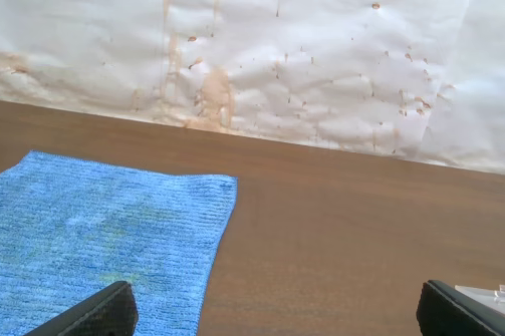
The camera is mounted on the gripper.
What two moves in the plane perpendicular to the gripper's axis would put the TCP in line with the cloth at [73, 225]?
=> 21.8 cm left, 11.8 cm down
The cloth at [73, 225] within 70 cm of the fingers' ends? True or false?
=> True
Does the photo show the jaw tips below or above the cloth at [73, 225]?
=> Below
